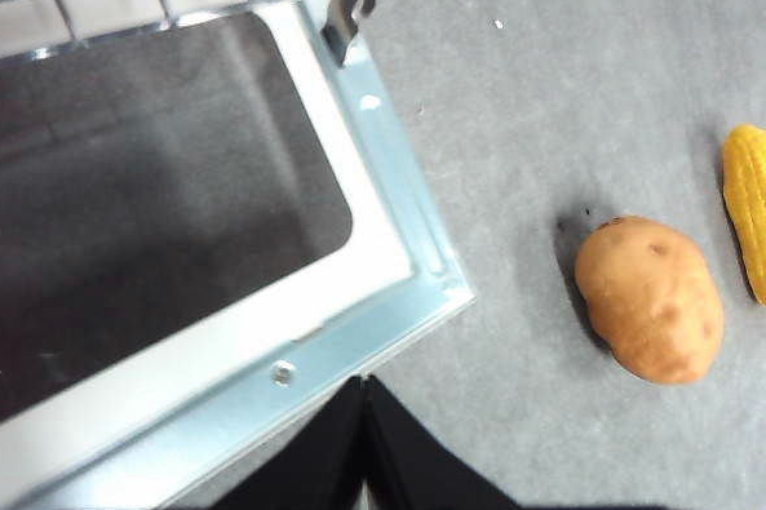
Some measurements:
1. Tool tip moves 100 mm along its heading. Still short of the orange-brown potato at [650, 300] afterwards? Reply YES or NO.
YES.
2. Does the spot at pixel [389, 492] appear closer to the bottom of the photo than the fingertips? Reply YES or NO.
YES.
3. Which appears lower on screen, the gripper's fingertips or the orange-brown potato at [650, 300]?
The gripper's fingertips.
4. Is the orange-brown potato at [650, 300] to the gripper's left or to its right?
Right.
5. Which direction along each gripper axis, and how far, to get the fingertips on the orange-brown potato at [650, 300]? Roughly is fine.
Right 14 cm, down 4 cm, forward 16 cm.
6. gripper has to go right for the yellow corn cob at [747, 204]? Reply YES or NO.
YES.
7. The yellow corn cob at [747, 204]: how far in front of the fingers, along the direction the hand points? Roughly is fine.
28 cm.
